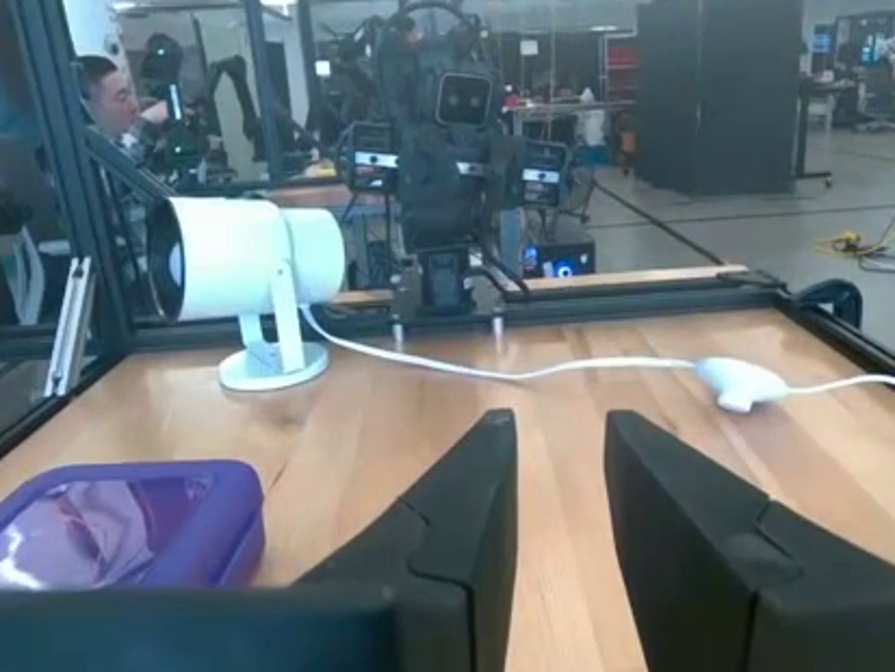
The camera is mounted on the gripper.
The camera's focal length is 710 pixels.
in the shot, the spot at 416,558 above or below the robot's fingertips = Below.
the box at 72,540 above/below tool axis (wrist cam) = Down: 16.2 centimeters.
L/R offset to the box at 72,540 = Left: 22.4 centimeters.
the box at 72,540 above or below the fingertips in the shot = Below.
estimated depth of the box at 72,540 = 34.9 centimeters.
